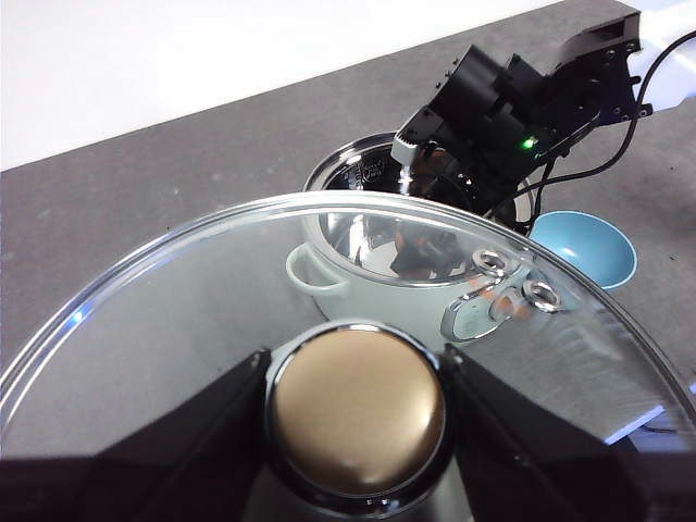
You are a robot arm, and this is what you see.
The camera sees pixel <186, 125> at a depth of 0.863 meters.
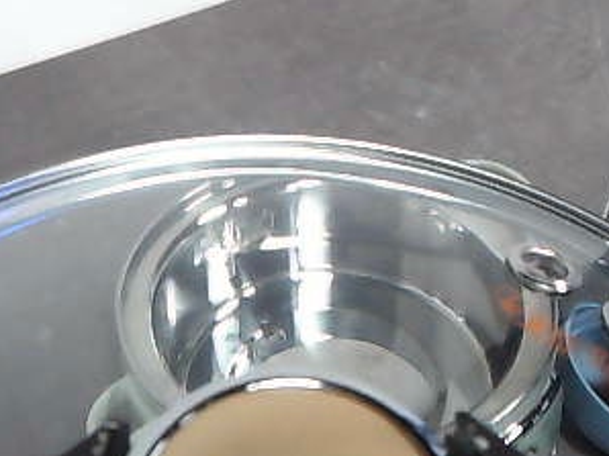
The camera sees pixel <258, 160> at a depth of 0.211 meters.
